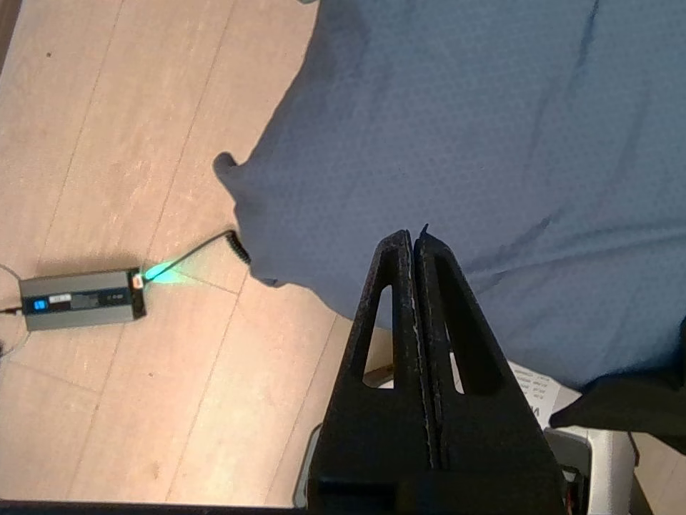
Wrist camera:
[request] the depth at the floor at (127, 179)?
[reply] 102cm.
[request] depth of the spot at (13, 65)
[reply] 103cm.
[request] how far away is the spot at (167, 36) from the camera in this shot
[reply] 99cm.
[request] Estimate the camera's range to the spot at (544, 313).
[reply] 37cm.
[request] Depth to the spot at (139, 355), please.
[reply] 105cm.
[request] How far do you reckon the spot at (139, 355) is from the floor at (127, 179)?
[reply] 39cm.
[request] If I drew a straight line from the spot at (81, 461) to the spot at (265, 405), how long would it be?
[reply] 46cm.
